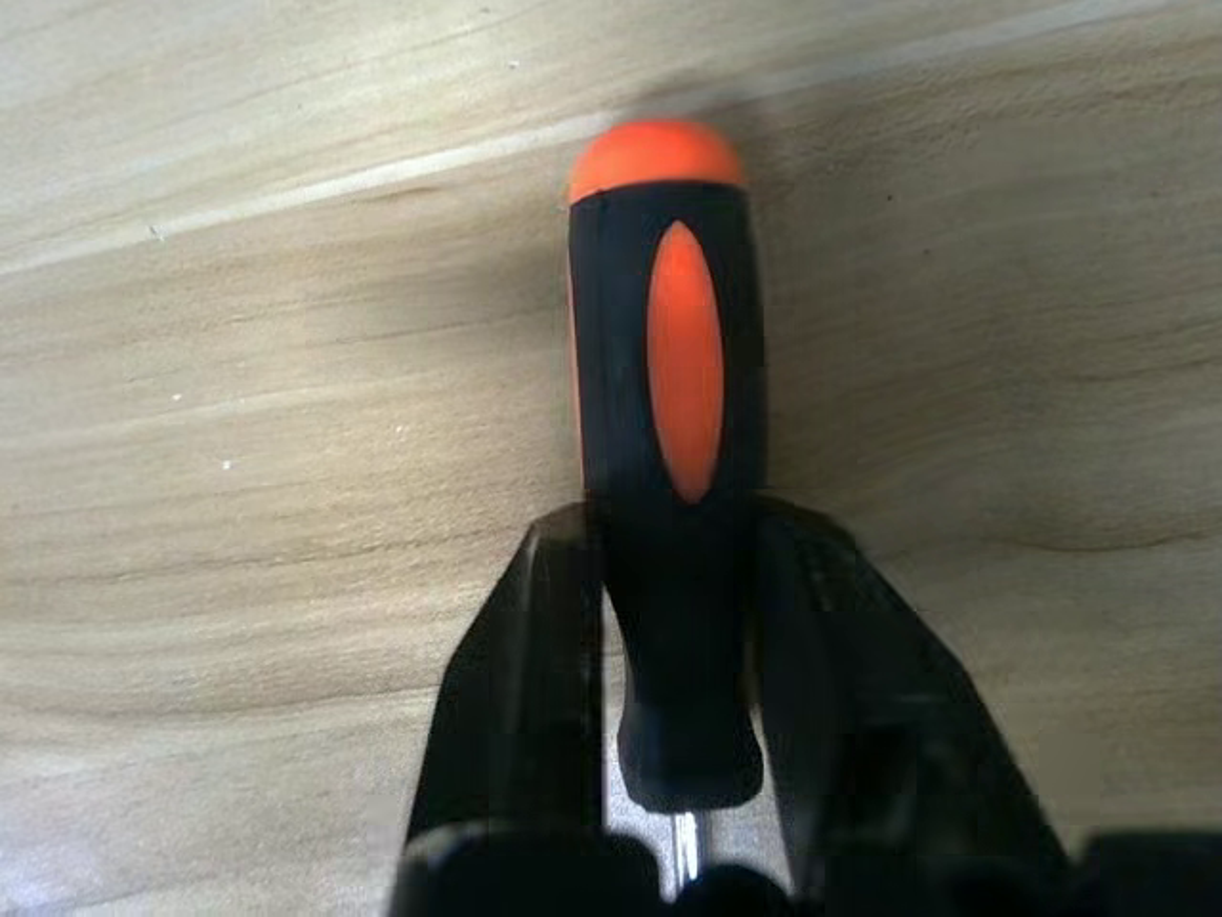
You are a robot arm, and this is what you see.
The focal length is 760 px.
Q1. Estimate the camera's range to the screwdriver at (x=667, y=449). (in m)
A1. Estimated at 0.090 metres.

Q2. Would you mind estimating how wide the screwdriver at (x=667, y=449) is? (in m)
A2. 0.020 metres

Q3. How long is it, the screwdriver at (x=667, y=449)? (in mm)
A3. I make the screwdriver at (x=667, y=449) about 89 millimetres.

